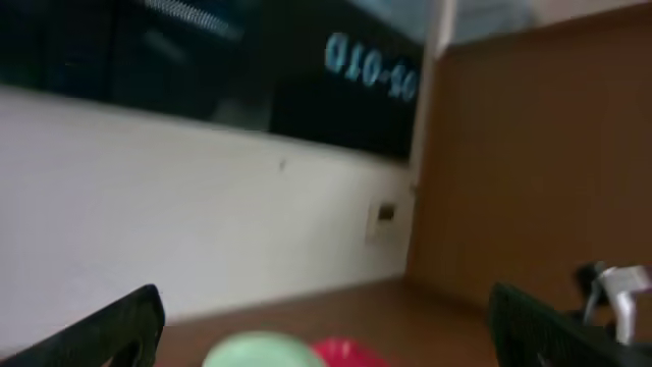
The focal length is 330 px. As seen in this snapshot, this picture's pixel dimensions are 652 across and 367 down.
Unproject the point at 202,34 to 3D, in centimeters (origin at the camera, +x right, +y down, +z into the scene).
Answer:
(-23.0, -27.9, 61.0)

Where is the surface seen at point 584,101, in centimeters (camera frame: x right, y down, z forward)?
(61.6, -19.8, 78.1)

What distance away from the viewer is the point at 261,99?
0.710m

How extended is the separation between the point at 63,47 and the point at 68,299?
39.3cm

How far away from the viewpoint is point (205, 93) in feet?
2.066

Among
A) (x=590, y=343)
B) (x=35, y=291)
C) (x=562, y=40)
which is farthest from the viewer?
(x=562, y=40)

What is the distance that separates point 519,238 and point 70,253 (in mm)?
979

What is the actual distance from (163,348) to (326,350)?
27.3 centimetres

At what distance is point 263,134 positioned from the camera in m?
0.725

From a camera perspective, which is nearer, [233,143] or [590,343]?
[590,343]

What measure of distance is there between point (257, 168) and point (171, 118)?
20.2 cm

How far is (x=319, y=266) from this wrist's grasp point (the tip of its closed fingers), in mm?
822

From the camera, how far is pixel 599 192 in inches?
29.39

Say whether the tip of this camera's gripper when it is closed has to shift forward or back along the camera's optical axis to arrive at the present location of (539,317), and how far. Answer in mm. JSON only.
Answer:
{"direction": "back", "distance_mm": 22}

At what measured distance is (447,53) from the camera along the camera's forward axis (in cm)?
105.8

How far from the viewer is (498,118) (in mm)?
925

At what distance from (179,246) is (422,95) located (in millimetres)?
838

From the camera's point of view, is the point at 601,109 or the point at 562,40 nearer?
the point at 601,109

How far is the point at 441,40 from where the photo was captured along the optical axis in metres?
1.031

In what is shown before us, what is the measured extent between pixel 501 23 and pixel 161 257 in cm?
131.1

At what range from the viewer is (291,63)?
2.443 ft

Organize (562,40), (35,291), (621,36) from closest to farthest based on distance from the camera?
1. (35,291)
2. (621,36)
3. (562,40)

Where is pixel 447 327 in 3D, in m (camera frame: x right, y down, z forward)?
(0.283, 0.333, 0.764)

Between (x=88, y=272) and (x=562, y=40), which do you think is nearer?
(x=88, y=272)

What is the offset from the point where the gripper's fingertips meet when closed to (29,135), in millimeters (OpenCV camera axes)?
(-429, -105, 379)

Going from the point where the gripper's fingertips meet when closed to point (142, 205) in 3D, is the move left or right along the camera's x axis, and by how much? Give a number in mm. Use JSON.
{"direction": "left", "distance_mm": 326}

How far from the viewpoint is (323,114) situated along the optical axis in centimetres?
82.8
